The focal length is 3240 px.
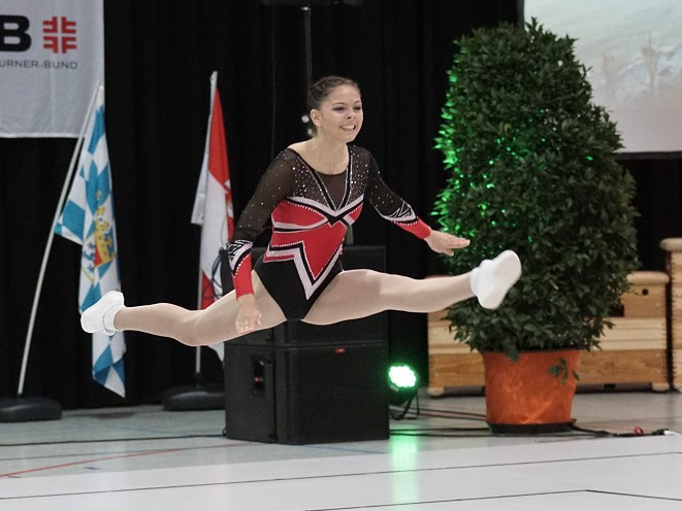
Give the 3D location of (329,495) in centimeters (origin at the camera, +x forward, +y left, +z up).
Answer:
(1112, 4, -82)

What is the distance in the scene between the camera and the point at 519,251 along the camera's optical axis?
14.6m

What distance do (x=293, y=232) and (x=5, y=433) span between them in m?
6.32

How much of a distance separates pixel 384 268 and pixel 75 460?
1761 millimetres

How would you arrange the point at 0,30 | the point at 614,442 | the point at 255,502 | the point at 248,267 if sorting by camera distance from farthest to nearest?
the point at 0,30, the point at 614,442, the point at 255,502, the point at 248,267

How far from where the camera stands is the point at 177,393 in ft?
58.7

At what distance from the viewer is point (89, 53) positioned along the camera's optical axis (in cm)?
1767

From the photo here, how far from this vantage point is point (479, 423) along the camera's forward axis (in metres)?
16.0

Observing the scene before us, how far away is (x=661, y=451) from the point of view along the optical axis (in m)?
13.2

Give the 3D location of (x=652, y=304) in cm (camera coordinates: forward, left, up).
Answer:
(1861, -179, -28)

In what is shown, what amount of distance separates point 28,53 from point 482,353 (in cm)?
362

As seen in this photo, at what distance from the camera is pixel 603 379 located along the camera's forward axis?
18636mm

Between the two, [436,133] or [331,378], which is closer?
[331,378]

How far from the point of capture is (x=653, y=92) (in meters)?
19.0

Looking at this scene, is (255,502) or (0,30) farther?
(0,30)

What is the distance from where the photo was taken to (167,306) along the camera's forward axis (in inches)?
406

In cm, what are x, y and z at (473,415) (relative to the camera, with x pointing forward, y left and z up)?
(1673, -68, -83)

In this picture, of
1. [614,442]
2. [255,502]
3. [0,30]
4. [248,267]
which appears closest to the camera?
[248,267]

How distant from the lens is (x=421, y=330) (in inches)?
777

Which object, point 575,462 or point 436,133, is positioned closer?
point 575,462

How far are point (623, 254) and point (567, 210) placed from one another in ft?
1.98

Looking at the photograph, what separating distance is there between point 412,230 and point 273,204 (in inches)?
26.6

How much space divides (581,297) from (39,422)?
353 cm
